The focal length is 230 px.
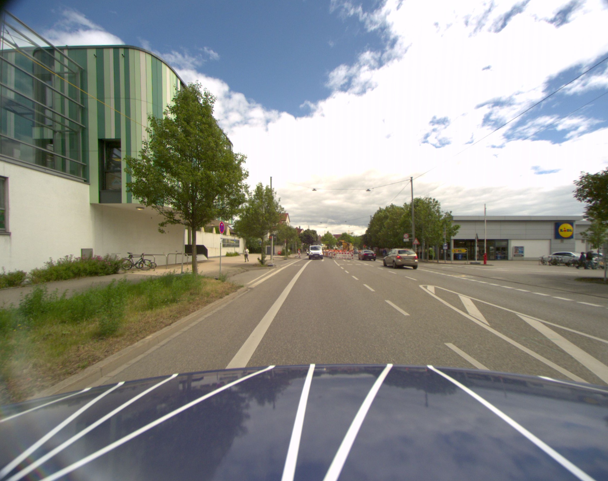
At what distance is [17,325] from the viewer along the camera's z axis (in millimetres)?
4056

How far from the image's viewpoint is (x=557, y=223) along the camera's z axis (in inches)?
1319

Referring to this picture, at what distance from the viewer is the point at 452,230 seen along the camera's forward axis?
24332mm

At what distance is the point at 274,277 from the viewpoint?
1339 centimetres

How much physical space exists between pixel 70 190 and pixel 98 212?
1.57 metres

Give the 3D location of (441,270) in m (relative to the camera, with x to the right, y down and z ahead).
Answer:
(10.28, 2.27, 16.50)

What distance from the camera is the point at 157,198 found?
737cm

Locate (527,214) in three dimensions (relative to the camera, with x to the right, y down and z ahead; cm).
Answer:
(3374, -382, 3319)

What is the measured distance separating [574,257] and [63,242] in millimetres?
43336

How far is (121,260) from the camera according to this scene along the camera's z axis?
13665mm

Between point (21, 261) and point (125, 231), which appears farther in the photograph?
point (125, 231)

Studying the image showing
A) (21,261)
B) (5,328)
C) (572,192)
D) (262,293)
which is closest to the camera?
(5,328)

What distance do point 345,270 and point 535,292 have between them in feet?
31.1

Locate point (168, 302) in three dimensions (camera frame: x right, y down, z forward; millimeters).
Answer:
(-3494, 1606, 6032)

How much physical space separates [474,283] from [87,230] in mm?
19157

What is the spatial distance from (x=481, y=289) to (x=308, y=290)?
716 centimetres

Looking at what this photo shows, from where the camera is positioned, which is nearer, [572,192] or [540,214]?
[572,192]

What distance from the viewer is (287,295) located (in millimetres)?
8202

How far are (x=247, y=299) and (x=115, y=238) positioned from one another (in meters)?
10.7

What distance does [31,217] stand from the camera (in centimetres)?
970

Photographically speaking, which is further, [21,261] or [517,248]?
[517,248]

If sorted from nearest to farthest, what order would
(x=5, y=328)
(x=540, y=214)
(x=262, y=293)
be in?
(x=5, y=328) < (x=262, y=293) < (x=540, y=214)

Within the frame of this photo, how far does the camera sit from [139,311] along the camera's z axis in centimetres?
561
